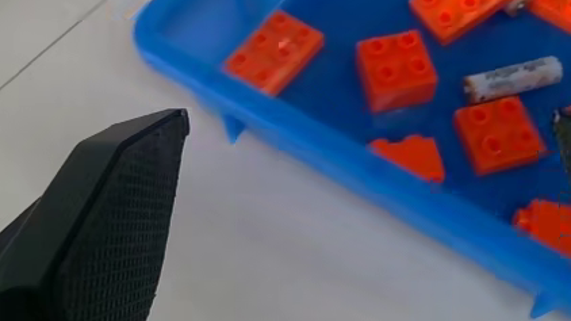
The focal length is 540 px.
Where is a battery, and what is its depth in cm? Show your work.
Position in the image: (512, 79)
Endpoints: (466, 91), (562, 67)
Size in pixels = √((562 - 466)² + (91 - 67)²) = 99 px
True size ≈ 4.8 cm
Distance from the camera = focal length × true size / size in pixels = 540 × 4.8 / 99 = 26.2 cm
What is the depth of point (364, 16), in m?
0.281
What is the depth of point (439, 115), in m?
0.249
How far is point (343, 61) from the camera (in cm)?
26.6
